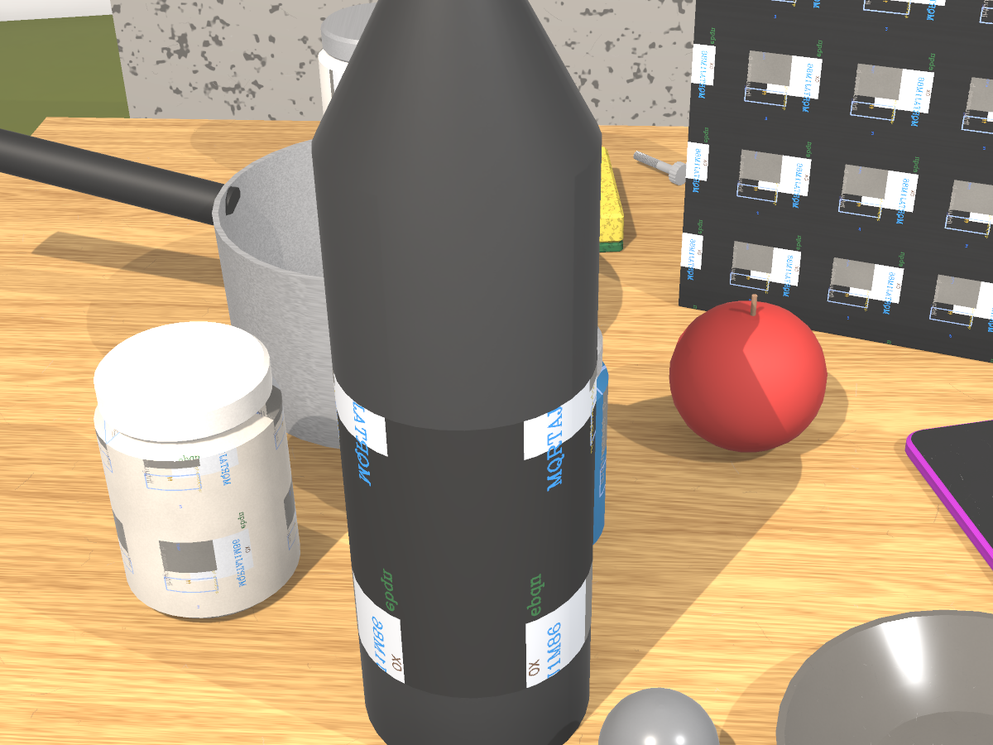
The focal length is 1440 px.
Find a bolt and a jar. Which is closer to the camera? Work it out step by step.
Bolt: pixel (672, 170), depth: about 92.7 cm
Jar: pixel (197, 468), depth: about 55.2 cm
Compare the depths: 55.2 < 92.7
Closer: jar
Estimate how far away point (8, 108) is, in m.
2.76
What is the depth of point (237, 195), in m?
0.74
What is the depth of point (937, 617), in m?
0.56
